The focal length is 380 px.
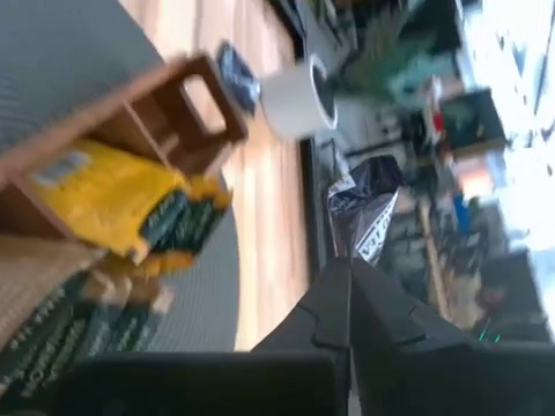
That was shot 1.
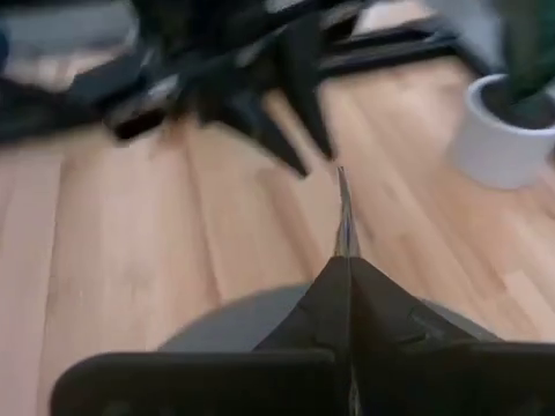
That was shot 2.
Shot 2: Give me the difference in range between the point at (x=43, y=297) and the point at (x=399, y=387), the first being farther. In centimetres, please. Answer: ~26.9 cm.
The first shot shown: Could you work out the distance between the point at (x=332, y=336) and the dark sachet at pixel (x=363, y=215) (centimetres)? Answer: ~7.0 cm.
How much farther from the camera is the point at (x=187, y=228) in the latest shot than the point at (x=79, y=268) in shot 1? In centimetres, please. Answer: 21.9 cm.
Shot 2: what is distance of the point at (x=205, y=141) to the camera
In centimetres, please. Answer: ~43.5 cm.
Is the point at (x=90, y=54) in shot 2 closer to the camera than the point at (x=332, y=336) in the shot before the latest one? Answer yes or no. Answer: No.
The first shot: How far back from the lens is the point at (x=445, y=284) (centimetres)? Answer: ~278.2 cm.
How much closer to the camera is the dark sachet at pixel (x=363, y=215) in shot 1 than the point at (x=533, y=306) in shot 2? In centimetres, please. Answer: 16.0 cm.
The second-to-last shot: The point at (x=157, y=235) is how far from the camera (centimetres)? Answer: ~18.4 cm.
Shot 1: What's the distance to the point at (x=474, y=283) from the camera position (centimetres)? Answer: ~272.8 cm.
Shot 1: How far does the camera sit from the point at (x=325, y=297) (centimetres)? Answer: ~7.7 cm.
